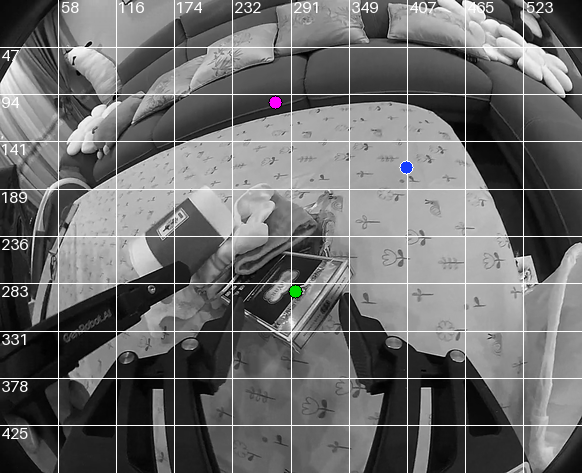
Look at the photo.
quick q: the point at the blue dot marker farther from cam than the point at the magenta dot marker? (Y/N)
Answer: N
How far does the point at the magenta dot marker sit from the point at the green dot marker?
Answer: 72.5 centimetres
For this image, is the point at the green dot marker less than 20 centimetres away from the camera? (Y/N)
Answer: Y
